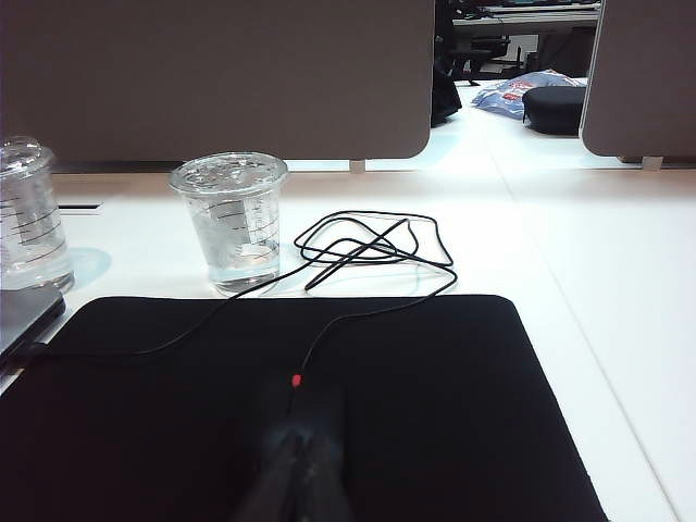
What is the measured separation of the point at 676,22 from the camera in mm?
566

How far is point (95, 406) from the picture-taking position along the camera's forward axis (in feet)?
1.033

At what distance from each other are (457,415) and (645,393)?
0.404 ft

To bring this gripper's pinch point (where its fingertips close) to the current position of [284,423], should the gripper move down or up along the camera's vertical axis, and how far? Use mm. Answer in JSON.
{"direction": "down", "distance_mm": 51}

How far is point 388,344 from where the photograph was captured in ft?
1.176

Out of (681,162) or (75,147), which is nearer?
(681,162)

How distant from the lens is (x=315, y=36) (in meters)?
0.613

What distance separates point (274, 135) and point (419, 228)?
27.0cm

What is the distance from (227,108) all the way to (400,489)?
22.06 inches

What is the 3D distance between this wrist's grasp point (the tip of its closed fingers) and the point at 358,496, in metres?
0.178

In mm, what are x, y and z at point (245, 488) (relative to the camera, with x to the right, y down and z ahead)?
(-56, 118, 255)

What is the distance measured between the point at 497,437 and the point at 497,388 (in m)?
0.040

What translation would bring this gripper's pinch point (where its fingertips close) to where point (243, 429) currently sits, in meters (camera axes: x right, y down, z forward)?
(-0.053, 0.058, 0.182)

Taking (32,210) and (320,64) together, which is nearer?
(32,210)

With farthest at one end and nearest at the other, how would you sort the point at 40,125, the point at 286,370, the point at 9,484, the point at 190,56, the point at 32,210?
1. the point at 40,125
2. the point at 190,56
3. the point at 32,210
4. the point at 286,370
5. the point at 9,484

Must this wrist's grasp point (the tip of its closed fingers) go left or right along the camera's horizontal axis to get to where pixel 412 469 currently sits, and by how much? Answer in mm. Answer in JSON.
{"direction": "right", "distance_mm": 40}

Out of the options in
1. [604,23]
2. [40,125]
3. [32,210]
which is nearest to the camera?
[32,210]

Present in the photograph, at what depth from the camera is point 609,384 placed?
0.321m

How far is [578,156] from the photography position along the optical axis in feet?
2.399

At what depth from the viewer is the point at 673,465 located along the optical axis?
0.265m

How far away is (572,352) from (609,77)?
0.420 metres

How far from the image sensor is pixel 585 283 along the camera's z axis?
0.428 metres

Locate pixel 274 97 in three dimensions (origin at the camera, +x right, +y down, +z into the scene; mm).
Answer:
(-105, -215, 656)

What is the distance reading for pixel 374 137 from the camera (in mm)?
671

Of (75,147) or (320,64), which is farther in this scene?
(75,147)

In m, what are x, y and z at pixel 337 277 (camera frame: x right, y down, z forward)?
(-0.015, 0.017, 0.451)

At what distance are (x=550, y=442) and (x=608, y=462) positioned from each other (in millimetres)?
30
